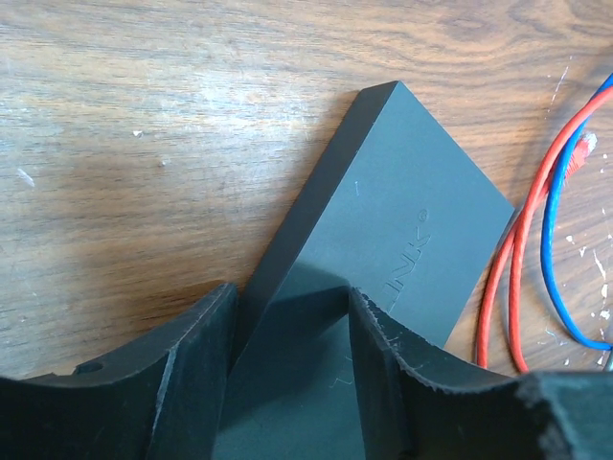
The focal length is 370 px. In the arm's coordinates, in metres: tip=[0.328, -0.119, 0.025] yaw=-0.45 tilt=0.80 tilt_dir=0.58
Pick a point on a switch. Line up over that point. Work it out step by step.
Switch: at (383, 220)
Going straight down, the gripper lands at: (292, 294)
Gap right in the image ~ 0.036 m
Gap up in the image ~ 0.029 m
Image right, in the arm's axes = (cos(yaw), sin(yaw)) = (cos(-0.45), sin(-0.45)) = (0.900, -0.435)
Image up, in the arm's axes = (-sin(yaw), cos(yaw)) = (0.435, 0.900)
Move = gap right * image right + gap up * image up = 0.036 * (0.900, -0.435) + 0.029 * (0.435, 0.900) = (0.045, 0.010) m
Goal = tip + move = (0.328, -0.119) + (0.045, 0.010) = (0.373, -0.109) m
Distance to move = sqrt(0.045**2 + 0.010**2) = 0.046 m
Lined up before moving (within 0.02 m)? 0.046 >= 0.02, so no
